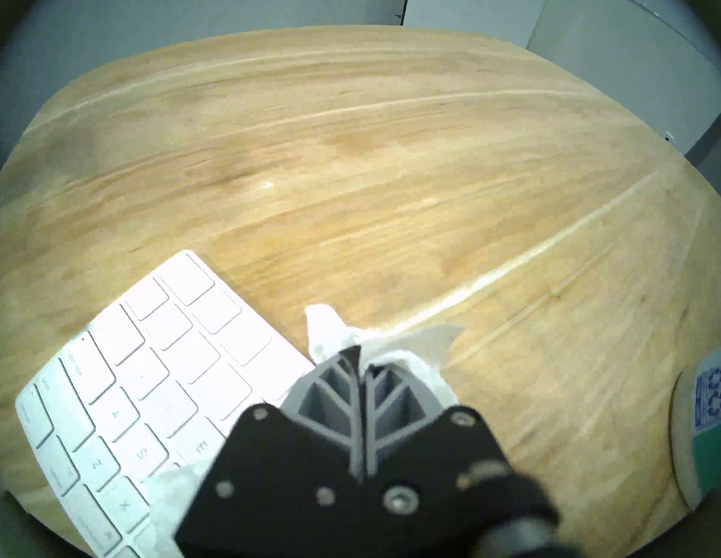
Query: Looking at this photo, what's the depth of the spot at pixel (x=263, y=254)? Give it in mm. Tell me briefly.
Result: Roughly 149 mm.
Query: Does the camera see the spot at pixel (x=315, y=3) at a greater distance than the spot at pixel (x=514, y=204)?
Result: yes
Query: What's the depth of the spot at pixel (x=188, y=418) in this frame? Give it in mm. Tell me briefly.
Result: Roughly 96 mm.
Query: From this vantage point, how far off is the spot at pixel (x=486, y=100)? Give it in mm. Tell me briefly.
Result: Depth: 310 mm.
